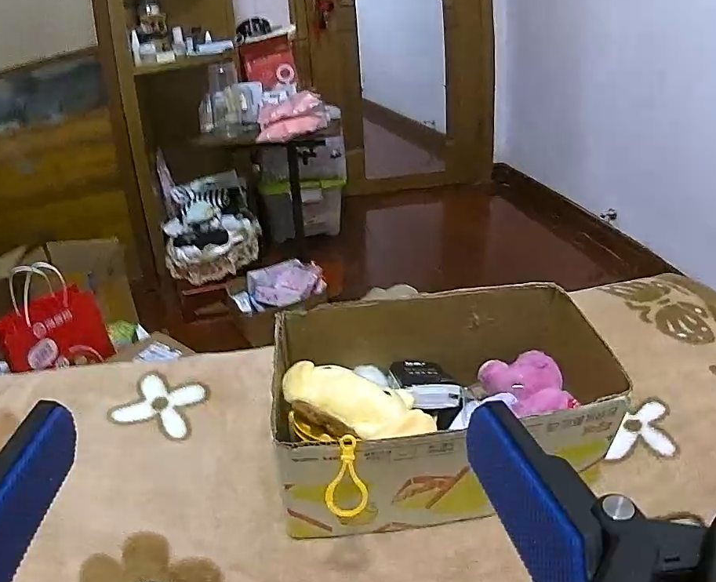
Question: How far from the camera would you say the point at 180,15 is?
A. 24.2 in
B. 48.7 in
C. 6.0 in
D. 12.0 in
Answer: B

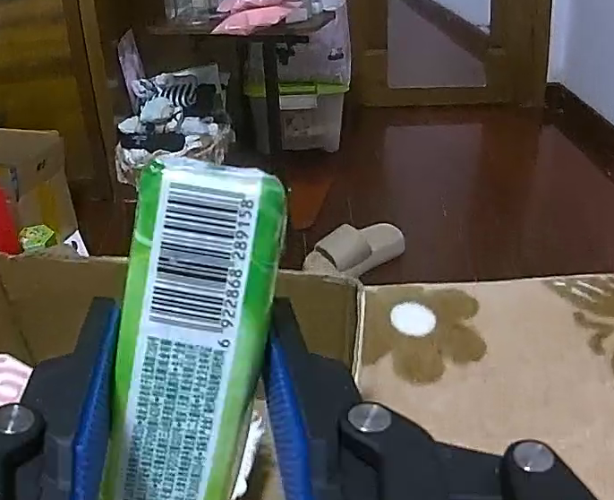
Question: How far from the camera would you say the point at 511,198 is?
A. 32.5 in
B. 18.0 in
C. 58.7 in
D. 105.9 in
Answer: C

